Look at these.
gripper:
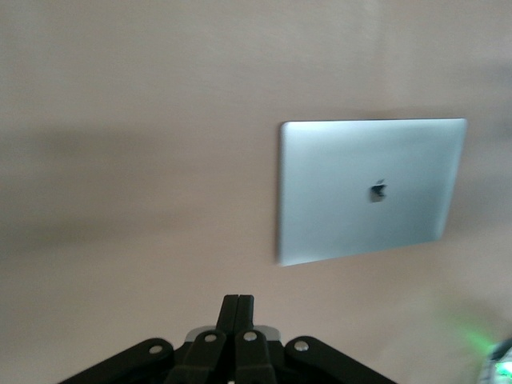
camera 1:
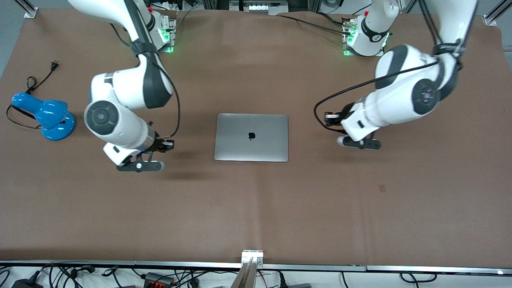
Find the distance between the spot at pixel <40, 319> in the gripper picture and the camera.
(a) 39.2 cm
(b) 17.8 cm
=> a
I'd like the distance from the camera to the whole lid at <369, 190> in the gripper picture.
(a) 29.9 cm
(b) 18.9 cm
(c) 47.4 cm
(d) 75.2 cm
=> c
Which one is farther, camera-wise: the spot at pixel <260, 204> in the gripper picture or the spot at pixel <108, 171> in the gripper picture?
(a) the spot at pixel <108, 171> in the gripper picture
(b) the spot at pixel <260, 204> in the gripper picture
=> b
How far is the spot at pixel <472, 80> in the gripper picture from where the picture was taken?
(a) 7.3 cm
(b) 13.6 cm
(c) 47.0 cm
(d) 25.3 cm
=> c
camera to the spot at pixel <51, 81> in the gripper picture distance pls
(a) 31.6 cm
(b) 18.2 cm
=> a
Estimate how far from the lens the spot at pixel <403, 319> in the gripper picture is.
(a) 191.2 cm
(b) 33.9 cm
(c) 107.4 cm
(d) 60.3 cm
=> d
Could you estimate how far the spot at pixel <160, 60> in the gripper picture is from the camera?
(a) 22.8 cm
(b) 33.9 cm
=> b
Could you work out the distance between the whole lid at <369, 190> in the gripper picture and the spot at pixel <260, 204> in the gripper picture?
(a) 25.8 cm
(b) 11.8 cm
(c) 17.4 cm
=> c
